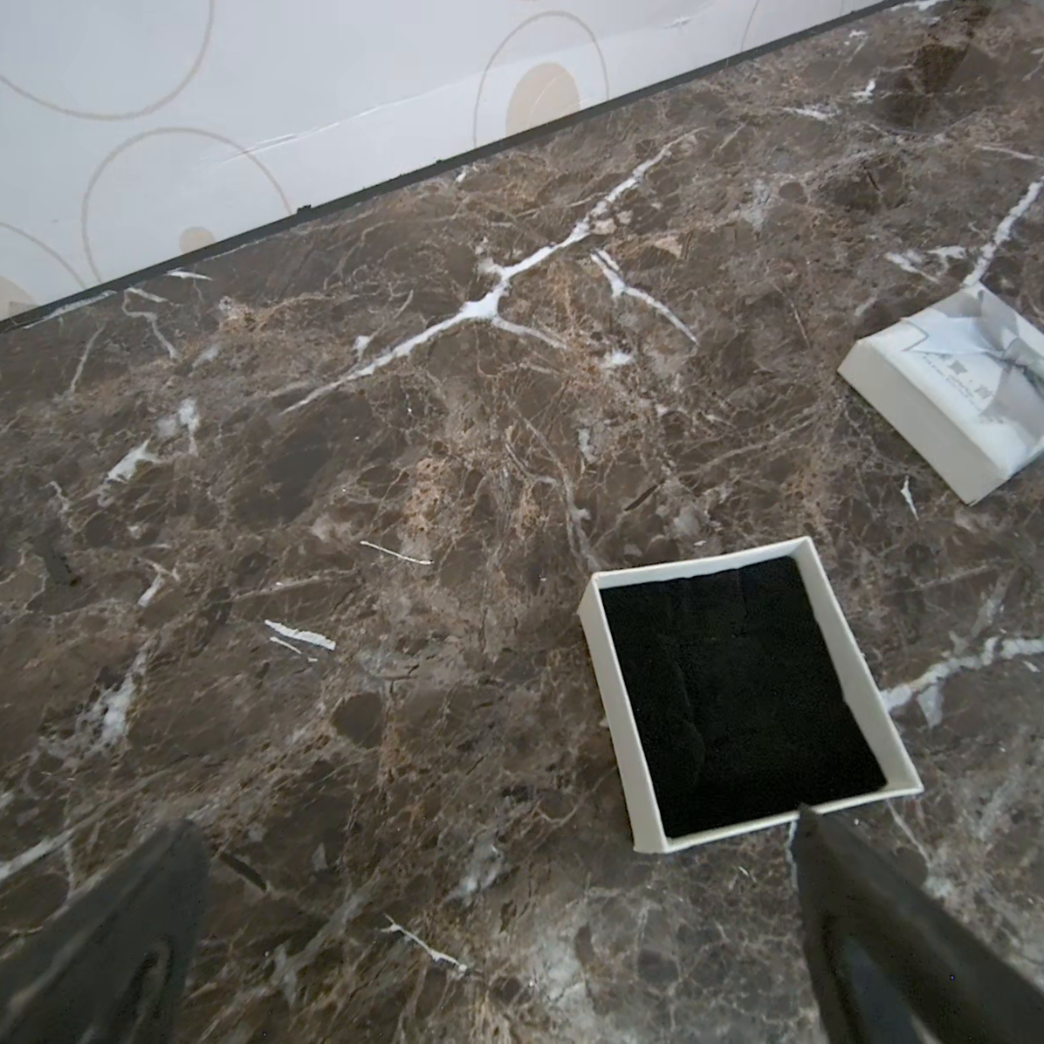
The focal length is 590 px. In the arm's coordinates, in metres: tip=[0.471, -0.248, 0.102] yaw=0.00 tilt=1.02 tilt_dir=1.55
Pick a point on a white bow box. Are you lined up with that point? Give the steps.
White bow box: pixel (962, 373)
Going straight down, the gripper lands at: (490, 870)
Offset right in the image ≈ 0.188 m
Offset up in the image ≈ 0.161 m
Image right, in the arm's axes = (cos(yaw), sin(yaw)) = (cos(0.00), sin(0.00)) = (1.000, 0.000)
Image up, in the arm's axes = (-sin(yaw), cos(yaw)) = (0.000, 1.000)
Move = offset right × image right + offset up × image up = 0.188 × (1.000, 0.000) + 0.161 × (0.000, 1.000) = (0.188, 0.161) m
Target = tip + move = (0.471, -0.248) + (0.188, 0.161) = (0.659, -0.087) m
Length of the move = √(0.188² + 0.161²) = 0.248 m
Lined up (within 0.02 m)? 0.248 ≥ 0.02, so no
